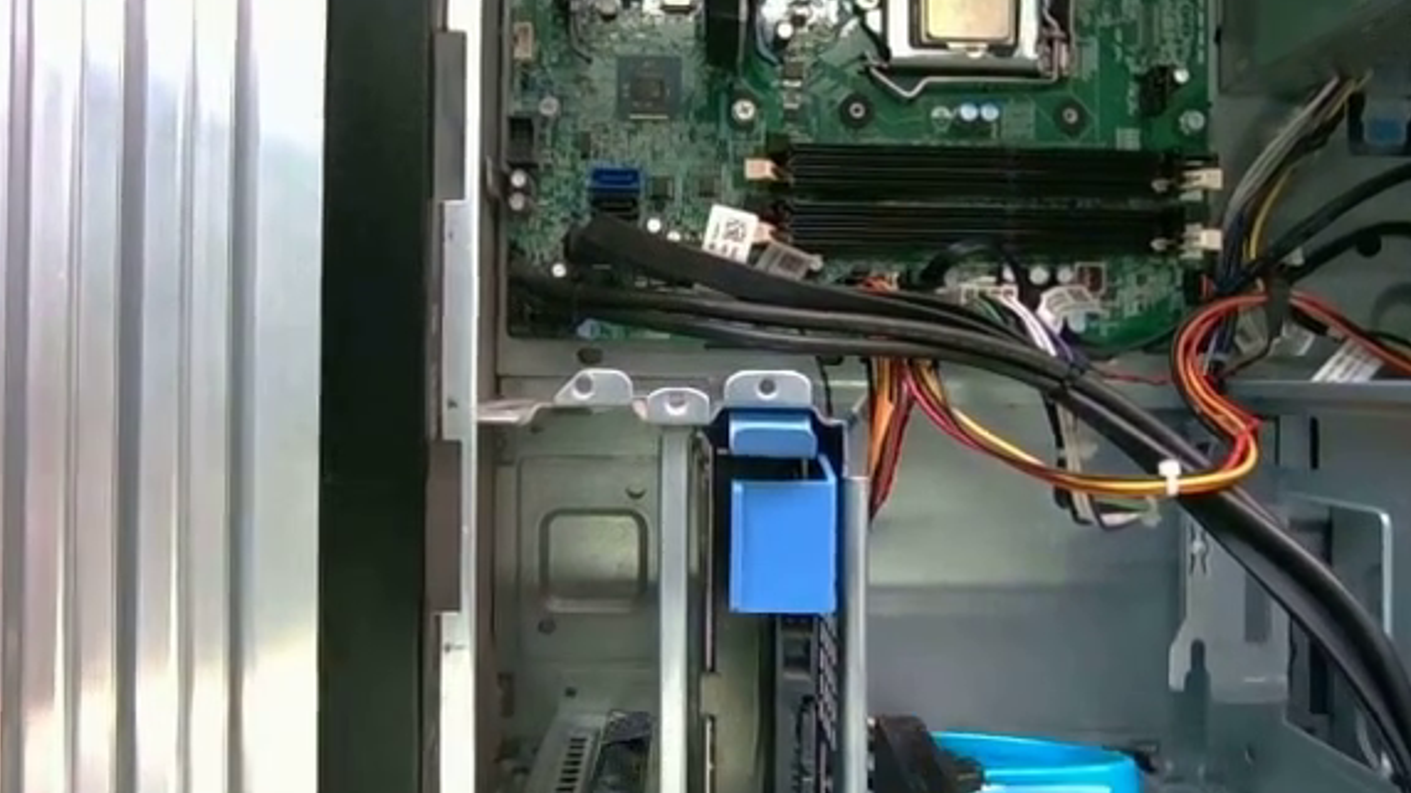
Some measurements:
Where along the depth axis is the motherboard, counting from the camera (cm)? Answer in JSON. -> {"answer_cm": 33.8}
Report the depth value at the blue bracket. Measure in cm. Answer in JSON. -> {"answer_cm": 19.2}
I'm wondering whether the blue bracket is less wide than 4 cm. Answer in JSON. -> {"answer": true}
